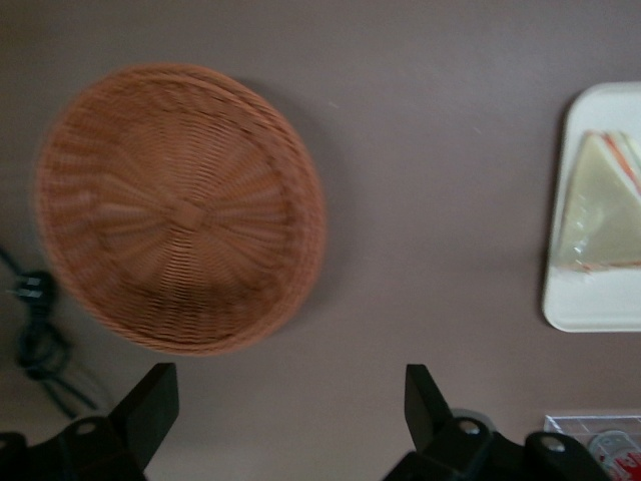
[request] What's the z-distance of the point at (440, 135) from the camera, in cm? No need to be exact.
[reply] Somewhere near 41 centimeters.
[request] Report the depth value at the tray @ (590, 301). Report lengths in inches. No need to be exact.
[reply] That's 17 inches.
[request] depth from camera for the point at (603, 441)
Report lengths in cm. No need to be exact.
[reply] It's 49 centimeters away.
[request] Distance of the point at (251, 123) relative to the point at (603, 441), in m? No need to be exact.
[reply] I'd say 0.57 meters.
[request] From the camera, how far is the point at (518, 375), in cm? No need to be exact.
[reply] 47 centimeters or so.
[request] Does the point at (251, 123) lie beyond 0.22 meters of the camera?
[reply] Yes
